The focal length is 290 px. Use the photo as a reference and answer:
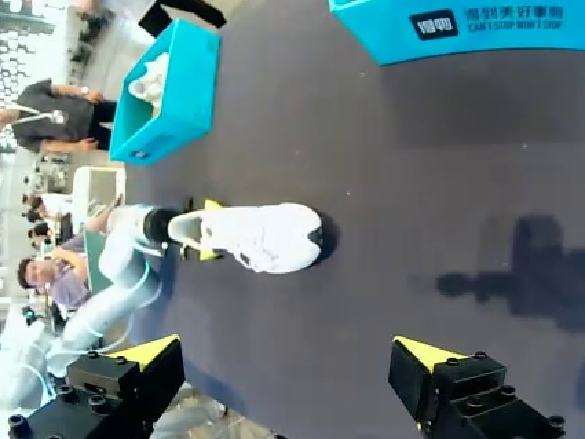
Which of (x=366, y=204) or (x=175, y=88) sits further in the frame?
(x=175, y=88)

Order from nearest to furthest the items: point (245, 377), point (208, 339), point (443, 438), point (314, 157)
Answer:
point (443, 438), point (314, 157), point (245, 377), point (208, 339)

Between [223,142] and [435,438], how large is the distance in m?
0.621

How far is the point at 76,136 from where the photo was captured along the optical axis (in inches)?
58.48

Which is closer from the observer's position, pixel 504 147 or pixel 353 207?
pixel 504 147

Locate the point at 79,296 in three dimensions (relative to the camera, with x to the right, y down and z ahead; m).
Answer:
(-1.385, 0.479, 1.457)

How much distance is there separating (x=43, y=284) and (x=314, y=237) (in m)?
1.921

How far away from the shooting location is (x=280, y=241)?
0.398 metres

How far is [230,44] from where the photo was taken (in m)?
0.628

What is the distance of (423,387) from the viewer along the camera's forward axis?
0.254 ft

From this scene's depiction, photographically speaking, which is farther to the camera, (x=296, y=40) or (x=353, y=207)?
(x=296, y=40)

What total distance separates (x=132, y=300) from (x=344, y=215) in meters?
0.571

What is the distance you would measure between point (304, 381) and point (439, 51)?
559 millimetres

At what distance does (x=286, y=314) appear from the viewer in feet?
1.542

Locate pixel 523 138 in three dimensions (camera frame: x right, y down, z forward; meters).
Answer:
(0.284, -0.105, 0.262)

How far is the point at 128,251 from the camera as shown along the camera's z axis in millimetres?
606

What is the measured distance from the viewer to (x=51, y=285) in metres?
1.363

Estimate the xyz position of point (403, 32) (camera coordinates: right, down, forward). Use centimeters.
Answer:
(14.3, -24.3, 29.6)

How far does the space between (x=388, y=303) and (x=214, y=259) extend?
0.382 meters

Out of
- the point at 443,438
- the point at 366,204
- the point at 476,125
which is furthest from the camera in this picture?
the point at 366,204

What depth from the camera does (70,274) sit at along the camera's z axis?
58.41 inches

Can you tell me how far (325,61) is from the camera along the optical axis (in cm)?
45.1

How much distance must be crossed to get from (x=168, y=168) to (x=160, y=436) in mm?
1719
